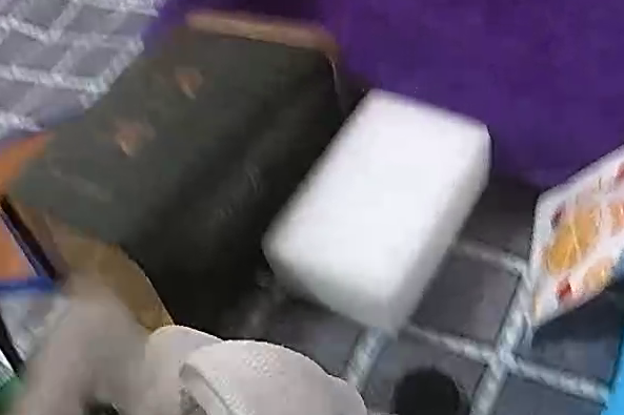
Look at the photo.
Must the purple towel at (588, 48) go left or right to be in the horizontal centre of the picture?
A) left
B) right
Answer:
A
Take the white block at (378, 206) as the reference point: in the frame, is the purple towel at (588, 48) up or down from it?
A) down
B) up
Answer:
B
Is the white block at (378, 206) under 10 cm across?
A) No
B) Yes
Answer:
B
Which way along the image's horizontal axis does the purple towel at (588, 48) need to go to meet the white block at (378, 206)? Pick left or right.
A) left
B) right
Answer:
A
